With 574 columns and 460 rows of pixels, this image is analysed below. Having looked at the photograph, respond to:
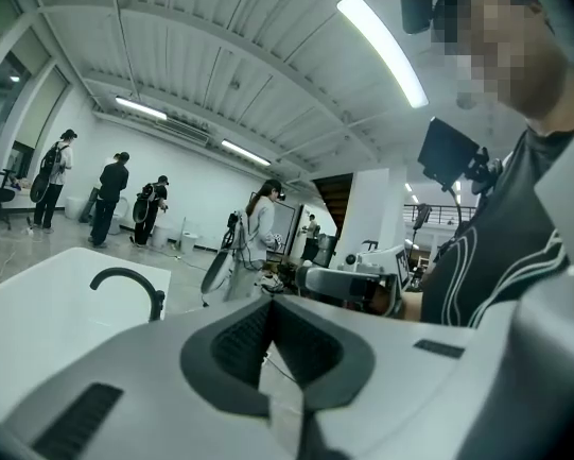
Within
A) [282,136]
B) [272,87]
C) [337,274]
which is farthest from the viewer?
[282,136]

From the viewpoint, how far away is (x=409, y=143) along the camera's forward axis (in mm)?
1961

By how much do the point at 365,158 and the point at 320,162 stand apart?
1076 millimetres

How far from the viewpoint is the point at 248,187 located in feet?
14.206

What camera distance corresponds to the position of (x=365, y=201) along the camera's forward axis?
2789 millimetres

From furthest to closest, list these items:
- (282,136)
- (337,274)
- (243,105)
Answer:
(282,136) > (243,105) > (337,274)

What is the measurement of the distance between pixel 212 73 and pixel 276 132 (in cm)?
147.2

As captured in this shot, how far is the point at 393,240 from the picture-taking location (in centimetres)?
198.8

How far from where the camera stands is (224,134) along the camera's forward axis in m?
2.984

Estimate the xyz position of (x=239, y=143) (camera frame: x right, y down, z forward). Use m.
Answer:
(-1.105, -2.023, 3.338)

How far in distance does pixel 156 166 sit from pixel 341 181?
14.664 ft

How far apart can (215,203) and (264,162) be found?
1.703 meters

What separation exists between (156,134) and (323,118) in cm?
360.3

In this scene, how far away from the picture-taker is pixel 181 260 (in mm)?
2605

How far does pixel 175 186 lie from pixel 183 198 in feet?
1.124

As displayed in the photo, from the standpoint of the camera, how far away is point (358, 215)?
285.3cm

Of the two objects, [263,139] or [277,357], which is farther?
[263,139]

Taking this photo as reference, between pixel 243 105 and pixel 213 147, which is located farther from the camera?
pixel 213 147

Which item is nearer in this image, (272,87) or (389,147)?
(272,87)

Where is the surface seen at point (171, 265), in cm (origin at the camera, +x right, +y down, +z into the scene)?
(-188.4, 61.3, 223.9)

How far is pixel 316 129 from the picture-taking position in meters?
2.314

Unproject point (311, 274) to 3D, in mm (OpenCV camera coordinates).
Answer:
(25, 46, 163)

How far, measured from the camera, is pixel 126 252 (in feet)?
6.124
